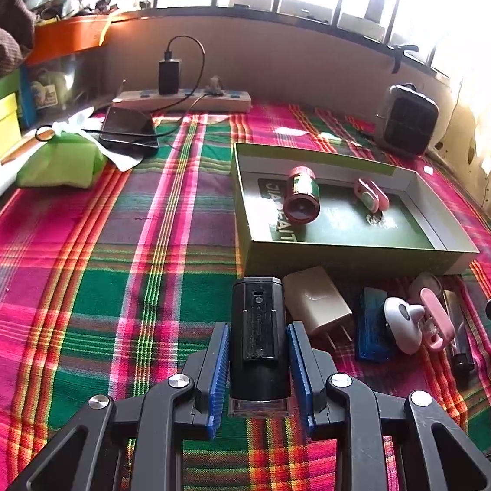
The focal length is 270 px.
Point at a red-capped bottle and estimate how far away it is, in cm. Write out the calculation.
Location: (302, 193)
Endpoints: (286, 195), (319, 195)
Span in the image = 319 - 286 = 33 px
Physical span ≈ 2.7 cm
Depth = focal length * physical span / span in the image = 270 * 2.7 / 33 = 22.1 cm
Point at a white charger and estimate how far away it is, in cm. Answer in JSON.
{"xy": [317, 304], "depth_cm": 15.5}
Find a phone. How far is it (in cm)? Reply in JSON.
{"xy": [130, 130], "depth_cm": 28.0}
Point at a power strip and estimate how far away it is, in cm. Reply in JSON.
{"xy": [188, 100], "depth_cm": 39.6}
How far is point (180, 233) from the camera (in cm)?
20.3
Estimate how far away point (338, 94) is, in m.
0.531
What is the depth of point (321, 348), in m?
0.156
